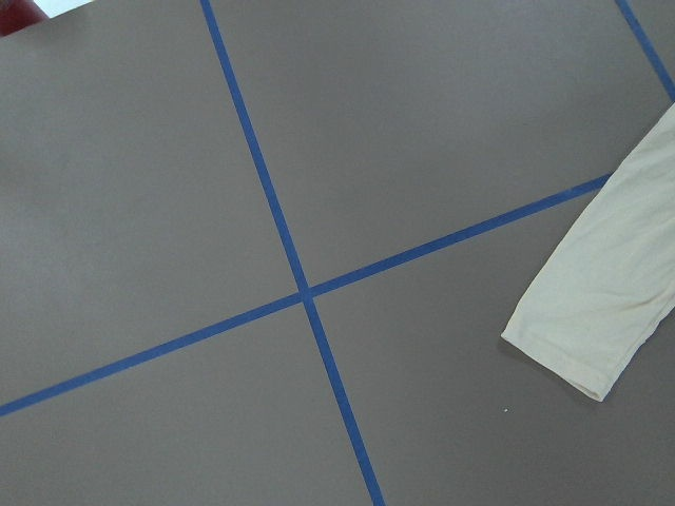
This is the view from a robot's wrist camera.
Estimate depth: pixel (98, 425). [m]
Roughly 0.461 metres
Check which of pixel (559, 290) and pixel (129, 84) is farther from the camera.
Pixel (129, 84)
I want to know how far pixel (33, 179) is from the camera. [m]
Roughly 0.519 metres
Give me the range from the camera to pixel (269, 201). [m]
Roughly 0.490 metres
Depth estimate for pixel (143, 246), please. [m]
Roughly 0.493 metres
